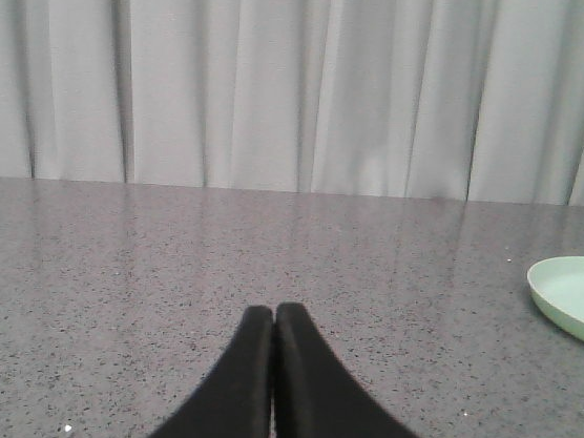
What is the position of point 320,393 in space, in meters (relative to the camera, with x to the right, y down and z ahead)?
(0.004, 0.026, 0.077)

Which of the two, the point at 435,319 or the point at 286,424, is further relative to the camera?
the point at 435,319

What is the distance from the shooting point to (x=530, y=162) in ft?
2.503

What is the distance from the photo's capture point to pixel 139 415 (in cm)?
28.7

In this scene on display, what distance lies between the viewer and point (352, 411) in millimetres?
73

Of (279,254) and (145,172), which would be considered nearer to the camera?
(279,254)

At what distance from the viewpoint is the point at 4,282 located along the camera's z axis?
42.7 centimetres

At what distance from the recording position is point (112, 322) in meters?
0.376

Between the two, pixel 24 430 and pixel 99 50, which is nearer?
pixel 24 430

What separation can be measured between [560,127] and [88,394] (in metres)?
0.724

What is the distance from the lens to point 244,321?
0.103 metres

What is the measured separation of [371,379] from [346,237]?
26.5 centimetres

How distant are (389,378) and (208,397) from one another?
0.283 meters

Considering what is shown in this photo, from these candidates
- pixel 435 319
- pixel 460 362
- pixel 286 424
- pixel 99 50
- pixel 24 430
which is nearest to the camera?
pixel 286 424

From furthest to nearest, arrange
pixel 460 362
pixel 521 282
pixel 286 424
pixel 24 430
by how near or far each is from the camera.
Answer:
1. pixel 521 282
2. pixel 460 362
3. pixel 24 430
4. pixel 286 424

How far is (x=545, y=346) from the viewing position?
391mm

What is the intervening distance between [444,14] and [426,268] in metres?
0.379

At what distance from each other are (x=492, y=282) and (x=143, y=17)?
0.536 metres

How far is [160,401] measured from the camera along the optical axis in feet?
0.981

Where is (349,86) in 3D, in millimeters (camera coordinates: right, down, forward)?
(80, -185, 722)

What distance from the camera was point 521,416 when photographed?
0.312 m

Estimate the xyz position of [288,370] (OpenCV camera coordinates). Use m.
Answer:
(-0.001, 0.025, 0.086)

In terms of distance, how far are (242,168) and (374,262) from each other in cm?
29.8
